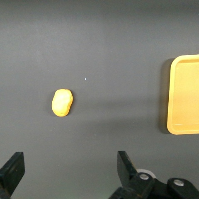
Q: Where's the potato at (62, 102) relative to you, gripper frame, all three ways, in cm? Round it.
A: Head 5 centimetres to the left, 3 centimetres up and 35 centimetres forward.
